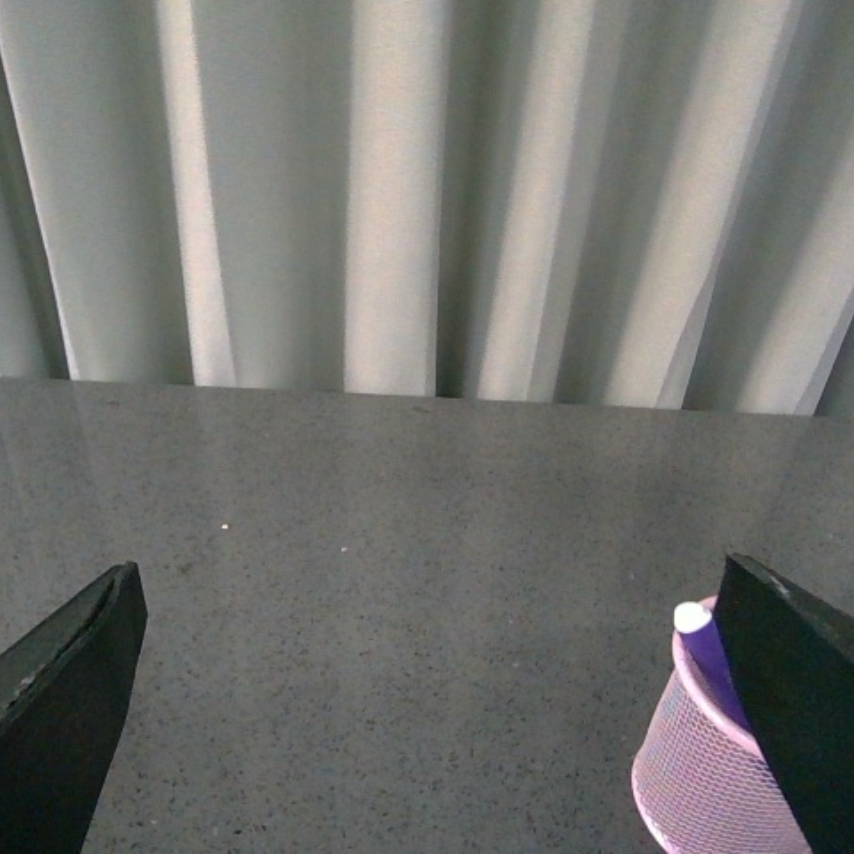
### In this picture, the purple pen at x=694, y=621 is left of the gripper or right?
Right.

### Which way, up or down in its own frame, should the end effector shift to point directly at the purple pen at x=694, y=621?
Down.

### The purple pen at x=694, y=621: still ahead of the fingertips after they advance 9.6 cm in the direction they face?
Yep.

